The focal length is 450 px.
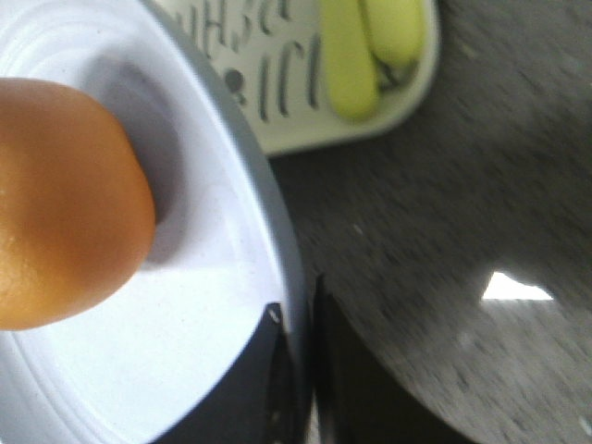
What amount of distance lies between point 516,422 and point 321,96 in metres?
0.15

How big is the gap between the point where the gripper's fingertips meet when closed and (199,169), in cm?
6.0

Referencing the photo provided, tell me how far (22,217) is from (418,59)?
14.0cm

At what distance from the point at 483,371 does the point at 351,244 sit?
0.07 m

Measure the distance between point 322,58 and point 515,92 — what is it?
8.0 centimetres

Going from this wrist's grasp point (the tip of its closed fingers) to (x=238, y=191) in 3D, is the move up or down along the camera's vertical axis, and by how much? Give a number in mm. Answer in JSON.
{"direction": "up", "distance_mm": 38}

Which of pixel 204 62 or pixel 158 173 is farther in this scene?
pixel 158 173

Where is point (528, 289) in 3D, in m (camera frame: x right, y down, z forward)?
(0.086, 0.029, 0.167)

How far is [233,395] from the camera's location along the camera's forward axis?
2.92 inches

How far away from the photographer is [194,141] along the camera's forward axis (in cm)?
14.0

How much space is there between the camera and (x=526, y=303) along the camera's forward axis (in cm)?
16.8

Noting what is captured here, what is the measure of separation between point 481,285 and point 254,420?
5.30 inches

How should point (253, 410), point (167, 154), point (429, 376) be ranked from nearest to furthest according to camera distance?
point (253, 410) → point (167, 154) → point (429, 376)

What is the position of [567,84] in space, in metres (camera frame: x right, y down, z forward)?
(0.092, -0.042, 0.154)

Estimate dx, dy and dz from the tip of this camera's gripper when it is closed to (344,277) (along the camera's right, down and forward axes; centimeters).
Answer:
(2.1, -0.1, 9.4)

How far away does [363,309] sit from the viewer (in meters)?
0.21

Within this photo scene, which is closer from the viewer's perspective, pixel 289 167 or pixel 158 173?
pixel 158 173

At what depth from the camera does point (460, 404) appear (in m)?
0.19

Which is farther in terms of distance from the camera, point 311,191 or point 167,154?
point 311,191

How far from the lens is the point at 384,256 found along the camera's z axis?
0.20 m

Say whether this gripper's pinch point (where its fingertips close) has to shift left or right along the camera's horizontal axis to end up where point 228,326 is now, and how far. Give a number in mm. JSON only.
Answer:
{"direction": "left", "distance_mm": 24}

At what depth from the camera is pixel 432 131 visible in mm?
181

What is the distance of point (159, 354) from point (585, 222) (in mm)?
156

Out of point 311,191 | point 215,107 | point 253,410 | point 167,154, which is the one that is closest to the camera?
point 253,410

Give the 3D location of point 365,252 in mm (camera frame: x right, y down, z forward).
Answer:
(32, 19, 203)

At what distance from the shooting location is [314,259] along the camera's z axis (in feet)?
0.72

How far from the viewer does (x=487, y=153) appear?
170mm
